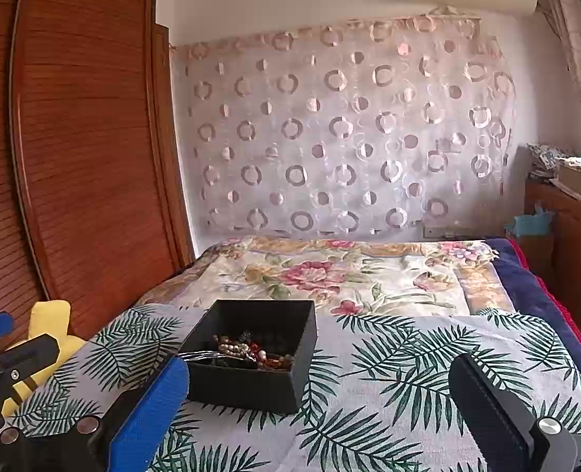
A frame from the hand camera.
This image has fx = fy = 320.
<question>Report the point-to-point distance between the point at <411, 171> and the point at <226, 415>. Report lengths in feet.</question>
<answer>6.5 feet.</answer>
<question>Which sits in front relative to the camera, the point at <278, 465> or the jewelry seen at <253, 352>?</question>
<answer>The point at <278, 465>.</answer>
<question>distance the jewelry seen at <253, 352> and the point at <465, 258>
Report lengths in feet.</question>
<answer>3.9 feet.</answer>
